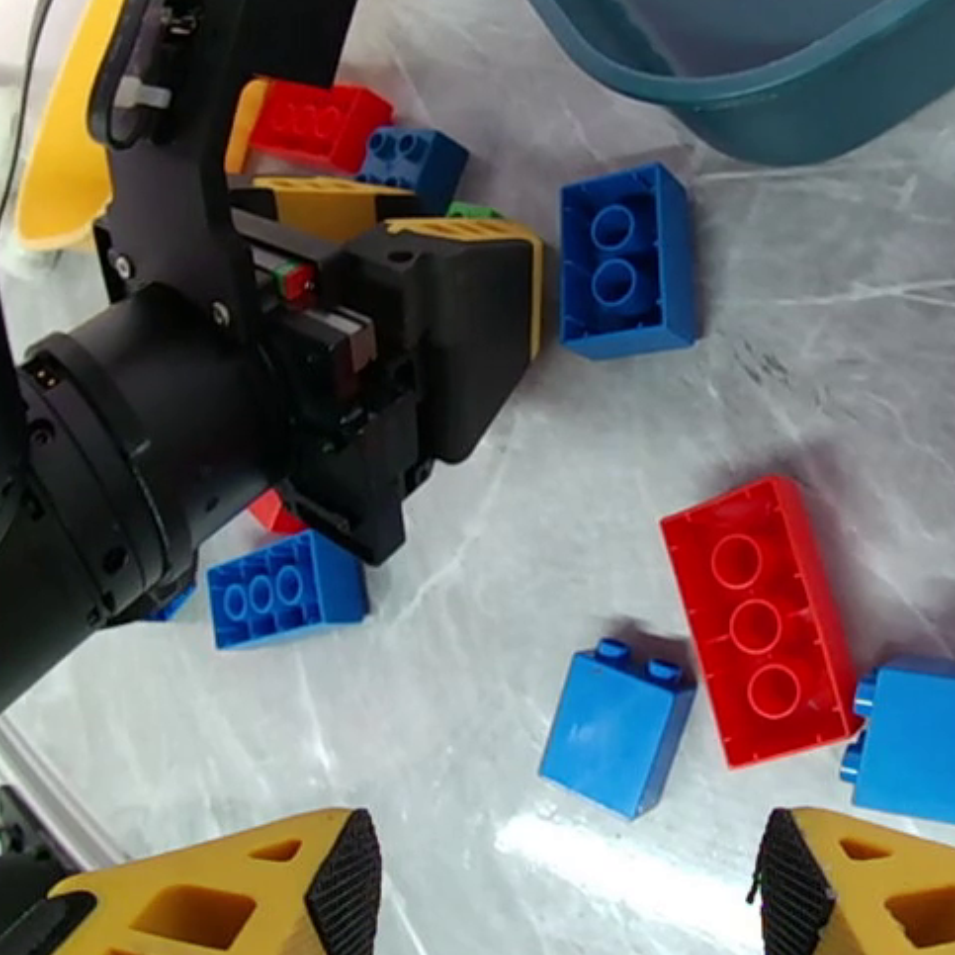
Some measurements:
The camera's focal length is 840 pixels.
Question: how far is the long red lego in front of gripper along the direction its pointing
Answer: 9.4 centimeters.

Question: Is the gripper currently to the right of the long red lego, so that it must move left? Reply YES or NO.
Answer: NO.

